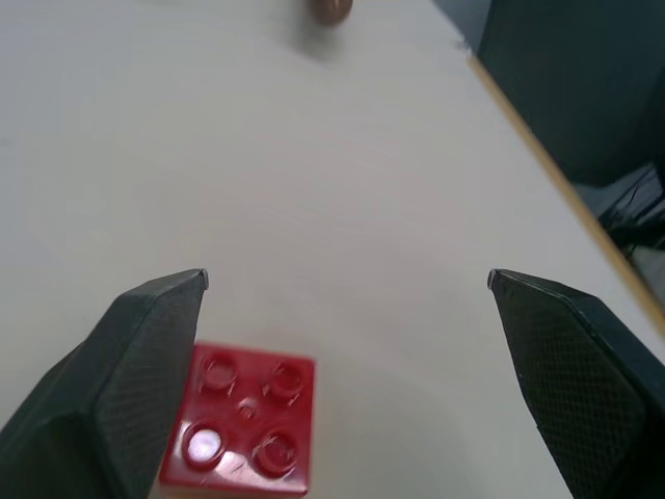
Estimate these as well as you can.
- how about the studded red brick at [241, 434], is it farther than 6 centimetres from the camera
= Yes
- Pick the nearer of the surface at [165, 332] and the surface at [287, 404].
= surface at [165, 332]
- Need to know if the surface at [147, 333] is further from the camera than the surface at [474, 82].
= No
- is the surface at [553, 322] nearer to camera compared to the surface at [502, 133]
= Yes
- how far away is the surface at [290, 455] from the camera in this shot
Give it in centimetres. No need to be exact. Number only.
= 9
